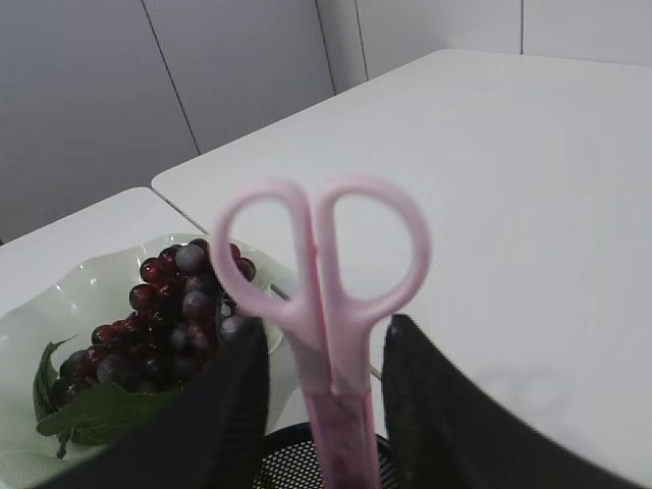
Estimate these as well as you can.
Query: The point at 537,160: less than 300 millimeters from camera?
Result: No
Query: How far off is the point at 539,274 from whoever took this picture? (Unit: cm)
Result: Approximately 38.3 centimeters.
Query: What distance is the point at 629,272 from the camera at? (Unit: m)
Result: It's about 0.367 meters away.
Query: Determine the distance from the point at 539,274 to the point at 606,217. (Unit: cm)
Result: Approximately 9.7 centimeters.
